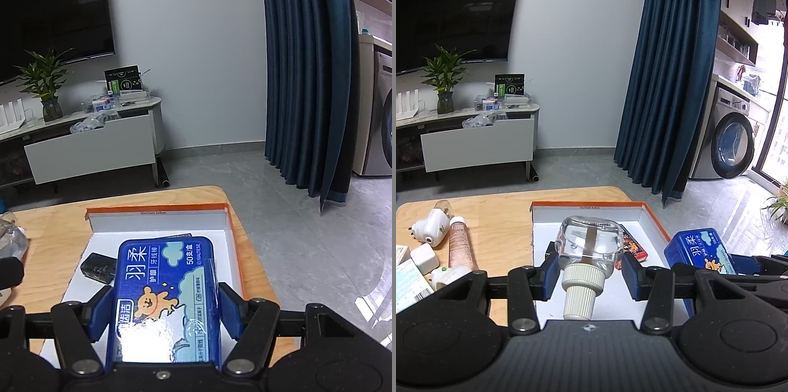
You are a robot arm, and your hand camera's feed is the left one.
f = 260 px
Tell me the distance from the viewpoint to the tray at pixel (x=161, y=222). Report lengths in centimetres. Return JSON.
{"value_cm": 41.3}

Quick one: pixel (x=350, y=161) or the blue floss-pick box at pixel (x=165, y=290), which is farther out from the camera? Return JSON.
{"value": "pixel (x=350, y=161)"}

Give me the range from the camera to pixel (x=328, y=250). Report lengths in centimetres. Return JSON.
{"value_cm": 93.8}

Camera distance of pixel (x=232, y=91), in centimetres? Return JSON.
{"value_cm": 158.8}

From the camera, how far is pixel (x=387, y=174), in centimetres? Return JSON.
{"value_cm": 148.9}

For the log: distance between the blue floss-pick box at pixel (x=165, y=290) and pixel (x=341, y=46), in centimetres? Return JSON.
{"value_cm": 112.8}

